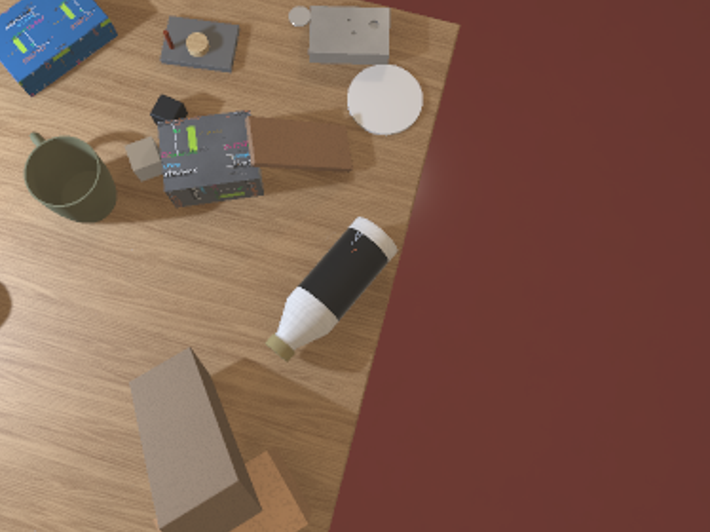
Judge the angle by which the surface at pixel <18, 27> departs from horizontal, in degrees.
0 degrees

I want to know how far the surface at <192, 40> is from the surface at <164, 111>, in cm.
9.4 cm

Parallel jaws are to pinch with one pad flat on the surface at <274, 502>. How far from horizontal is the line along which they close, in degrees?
90 degrees

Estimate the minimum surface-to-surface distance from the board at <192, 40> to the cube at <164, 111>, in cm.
5.0 cm

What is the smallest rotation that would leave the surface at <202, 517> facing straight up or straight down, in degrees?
45 degrees

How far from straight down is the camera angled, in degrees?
14 degrees

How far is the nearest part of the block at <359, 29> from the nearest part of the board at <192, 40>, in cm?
8.3 cm

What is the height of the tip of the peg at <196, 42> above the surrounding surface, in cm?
1.0 cm

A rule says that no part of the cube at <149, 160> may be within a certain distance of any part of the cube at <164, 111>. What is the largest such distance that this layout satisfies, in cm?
2.3 cm

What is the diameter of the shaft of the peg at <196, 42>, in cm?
2.5 cm

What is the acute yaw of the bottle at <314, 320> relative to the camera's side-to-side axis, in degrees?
50 degrees

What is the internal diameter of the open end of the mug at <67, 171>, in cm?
7.1 cm

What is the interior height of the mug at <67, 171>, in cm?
7.2 cm

